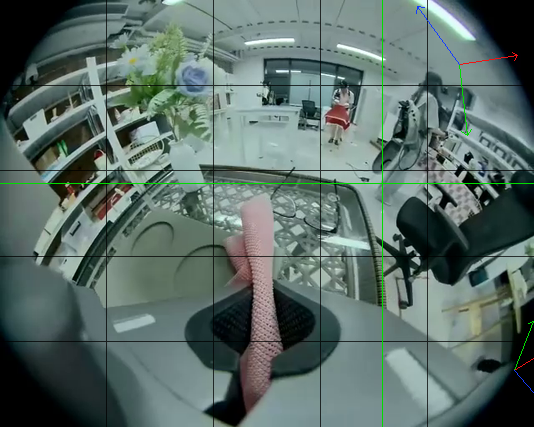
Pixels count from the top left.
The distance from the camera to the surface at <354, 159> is 2.04 meters.
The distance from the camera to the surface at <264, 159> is 1.94 meters.
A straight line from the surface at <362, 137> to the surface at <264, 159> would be 3.98 meters long.
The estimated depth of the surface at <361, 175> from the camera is 1.61 meters.
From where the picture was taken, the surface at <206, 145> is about 2.57 meters away.
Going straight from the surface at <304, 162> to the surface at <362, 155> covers 1.63 meters.
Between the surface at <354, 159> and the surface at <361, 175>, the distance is 0.71 meters.
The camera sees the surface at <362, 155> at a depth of 2.24 meters.
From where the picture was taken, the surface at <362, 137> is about 3.29 meters away.
